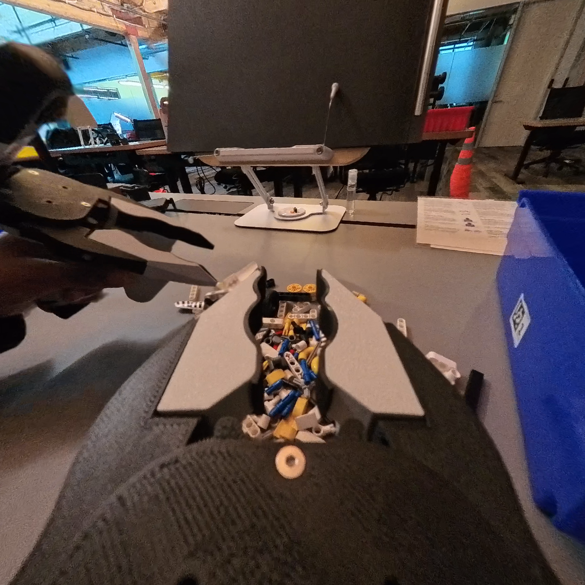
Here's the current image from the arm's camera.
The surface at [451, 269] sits 336 mm from the camera.
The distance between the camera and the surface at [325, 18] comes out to 351 mm.
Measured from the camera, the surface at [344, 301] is 104 mm away.
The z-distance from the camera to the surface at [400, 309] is 277 mm.
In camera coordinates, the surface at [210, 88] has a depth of 437 mm.
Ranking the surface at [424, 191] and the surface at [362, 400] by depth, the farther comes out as the surface at [424, 191].
